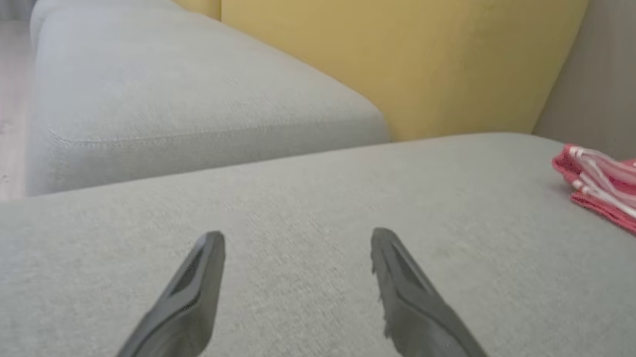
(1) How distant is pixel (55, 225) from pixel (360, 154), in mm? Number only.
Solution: 285
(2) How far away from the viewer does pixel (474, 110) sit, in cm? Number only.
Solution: 67.8
